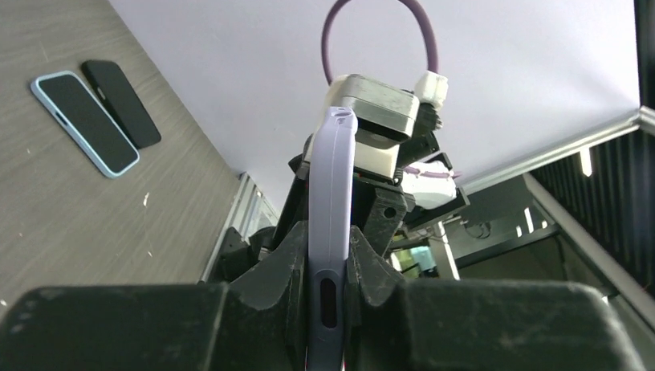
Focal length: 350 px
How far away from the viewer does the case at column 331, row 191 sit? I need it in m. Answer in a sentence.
In this image, the depth of the case at column 331, row 191 is roughly 0.096 m.
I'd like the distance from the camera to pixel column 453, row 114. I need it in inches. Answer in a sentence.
From the viewpoint of this photo, pixel column 453, row 114 is 32.0 in away.
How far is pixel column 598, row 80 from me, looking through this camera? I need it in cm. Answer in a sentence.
The camera is separated from pixel column 598, row 80 by 77.7 cm.
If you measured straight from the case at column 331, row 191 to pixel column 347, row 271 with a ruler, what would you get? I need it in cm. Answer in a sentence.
The 3D distance between the case at column 331, row 191 and pixel column 347, row 271 comes to 2.2 cm.
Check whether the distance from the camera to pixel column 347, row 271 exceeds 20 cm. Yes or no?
No.
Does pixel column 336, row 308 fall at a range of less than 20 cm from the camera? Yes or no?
Yes.
